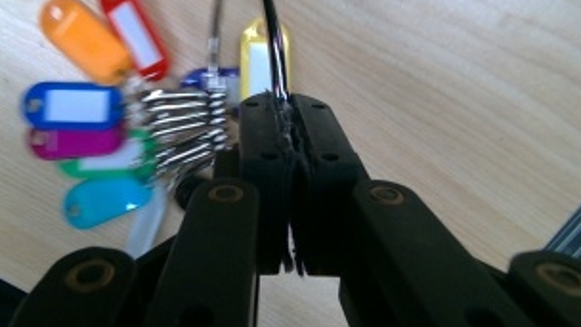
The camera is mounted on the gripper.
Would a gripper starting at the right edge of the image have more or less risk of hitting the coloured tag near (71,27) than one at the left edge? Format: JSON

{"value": "less"}

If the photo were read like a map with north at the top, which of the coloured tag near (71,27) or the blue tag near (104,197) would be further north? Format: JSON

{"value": "the coloured tag"}

